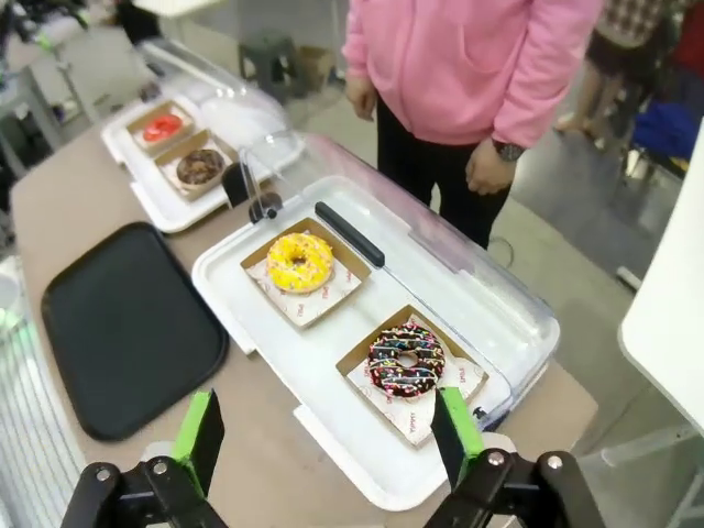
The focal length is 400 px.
Which lies at a shorter distance from the camera: point (x=199, y=216) or point (x=586, y=74)? Tell me briefly.
It looks like point (x=199, y=216) is nearer.
Distance of point (x=559, y=250) relative to point (x=199, y=216)? Roughly is fine. Tell me briefly.
Around 147cm, point to point.
I'm wondering how far point (x=586, y=74) is from point (x=116, y=386). Roughly is fine. Tell me briefly.
~216cm
Along the viewing direction, how far away is point (x=12, y=340)? Roughly is fine. Tell me briefly.
It's about 71cm away.
Looking at this photo, what's the depth of point (x=116, y=386)? Roughly is fine. Tell me briefly.
About 52cm from the camera.
For the log: distance between point (x=231, y=340) and point (x=561, y=23)? Roughly is fine. Tell me briefly.
They're about 66cm apart.
distance camera point (x=561, y=23)
Roughly is fine. Tell me briefly.
Roughly 43cm from the viewpoint.
